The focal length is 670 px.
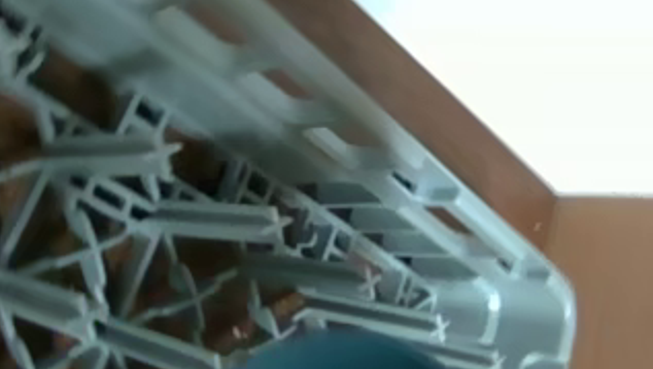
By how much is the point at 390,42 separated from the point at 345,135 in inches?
6.56

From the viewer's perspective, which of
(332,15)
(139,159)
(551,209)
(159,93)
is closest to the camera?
(139,159)

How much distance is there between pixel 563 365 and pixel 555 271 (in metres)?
0.053

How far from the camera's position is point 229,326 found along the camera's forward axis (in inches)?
12.07

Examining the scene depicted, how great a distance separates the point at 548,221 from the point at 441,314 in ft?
0.646

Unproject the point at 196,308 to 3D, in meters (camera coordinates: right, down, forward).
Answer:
(-0.058, 0.055, 0.293)

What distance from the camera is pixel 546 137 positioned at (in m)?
0.484

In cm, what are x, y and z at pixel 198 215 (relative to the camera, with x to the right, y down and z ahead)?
(-5.2, 1.3, 27.0)

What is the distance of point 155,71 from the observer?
0.256 m

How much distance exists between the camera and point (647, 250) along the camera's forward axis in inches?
19.84

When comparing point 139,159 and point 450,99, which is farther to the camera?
point 450,99

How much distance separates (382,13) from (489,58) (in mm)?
71

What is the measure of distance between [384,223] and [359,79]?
0.316ft

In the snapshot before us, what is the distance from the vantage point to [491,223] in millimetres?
314

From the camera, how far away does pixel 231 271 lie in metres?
0.310

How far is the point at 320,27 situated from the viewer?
0.373 m

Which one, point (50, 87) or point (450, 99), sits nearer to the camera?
point (50, 87)

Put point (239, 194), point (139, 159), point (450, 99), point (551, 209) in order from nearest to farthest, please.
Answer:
point (139, 159) → point (239, 194) → point (450, 99) → point (551, 209)

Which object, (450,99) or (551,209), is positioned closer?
(450,99)

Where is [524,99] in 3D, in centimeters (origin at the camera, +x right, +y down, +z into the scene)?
(12.7, -5.4, 44.4)

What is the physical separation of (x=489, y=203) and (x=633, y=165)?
0.102m

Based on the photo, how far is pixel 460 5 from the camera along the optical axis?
14.50 inches

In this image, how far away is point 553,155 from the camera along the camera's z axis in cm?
50.6
